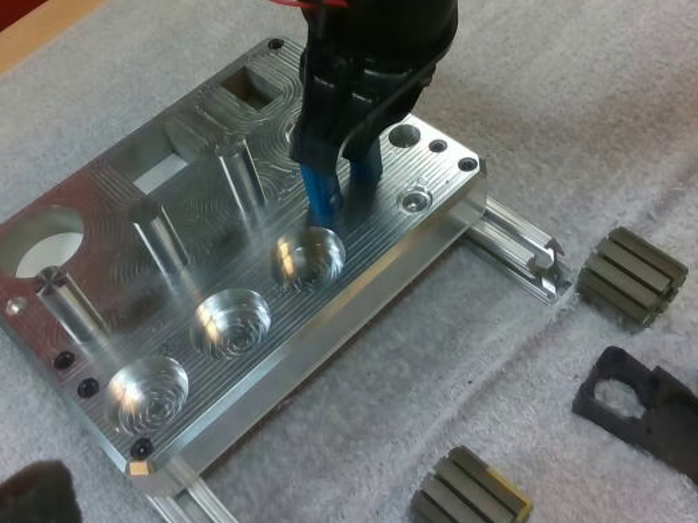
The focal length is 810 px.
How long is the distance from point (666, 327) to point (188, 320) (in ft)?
0.794

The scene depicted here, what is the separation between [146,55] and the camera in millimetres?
593

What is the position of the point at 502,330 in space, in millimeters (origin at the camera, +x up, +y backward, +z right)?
(-36, -429, 81)

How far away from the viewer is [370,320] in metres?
0.443

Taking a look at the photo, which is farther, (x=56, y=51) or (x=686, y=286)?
(x=56, y=51)

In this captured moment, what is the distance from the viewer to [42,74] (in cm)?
59.7

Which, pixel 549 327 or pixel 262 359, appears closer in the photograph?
pixel 262 359

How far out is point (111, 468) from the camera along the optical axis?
41.7cm

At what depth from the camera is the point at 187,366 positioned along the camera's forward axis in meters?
0.384

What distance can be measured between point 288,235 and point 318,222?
0.017 m

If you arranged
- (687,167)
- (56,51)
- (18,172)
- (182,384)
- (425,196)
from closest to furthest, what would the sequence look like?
(182,384) < (425,196) < (687,167) < (18,172) < (56,51)

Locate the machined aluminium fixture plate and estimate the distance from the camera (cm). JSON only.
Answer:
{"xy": [358, 310], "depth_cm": 40.8}

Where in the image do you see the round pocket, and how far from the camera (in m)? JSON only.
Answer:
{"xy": [307, 254], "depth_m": 0.410}

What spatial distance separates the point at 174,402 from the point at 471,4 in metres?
0.362

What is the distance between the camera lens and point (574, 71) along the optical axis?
530 mm

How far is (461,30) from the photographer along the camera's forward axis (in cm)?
56.6

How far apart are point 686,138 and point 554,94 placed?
8.5 cm

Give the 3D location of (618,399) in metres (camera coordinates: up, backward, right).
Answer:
(-0.068, -0.398, 0.132)

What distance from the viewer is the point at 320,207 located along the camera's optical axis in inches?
16.41
